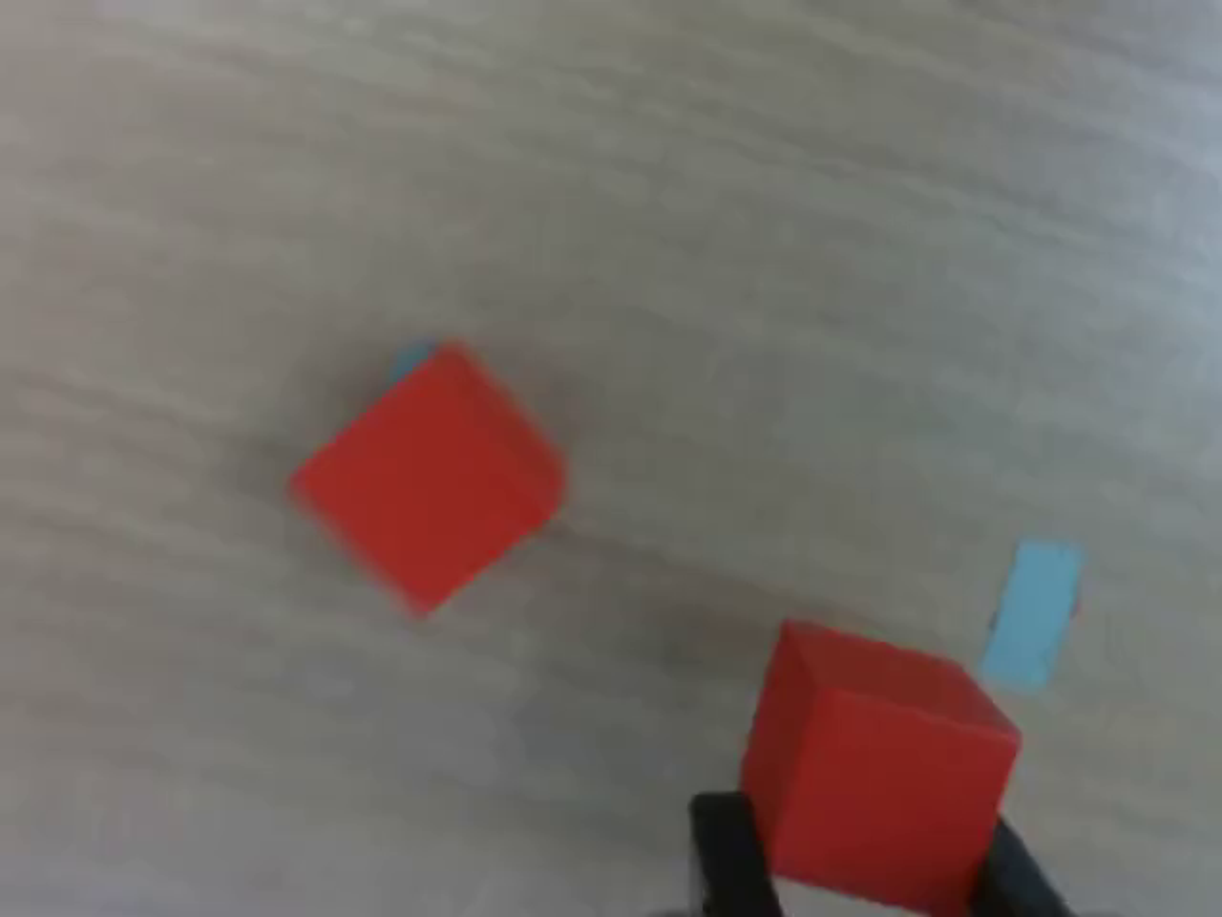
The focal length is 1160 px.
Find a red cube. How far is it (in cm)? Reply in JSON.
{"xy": [881, 753], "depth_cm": 14.3}
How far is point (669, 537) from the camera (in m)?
0.178
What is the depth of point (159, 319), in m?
0.170
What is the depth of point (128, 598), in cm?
18.0
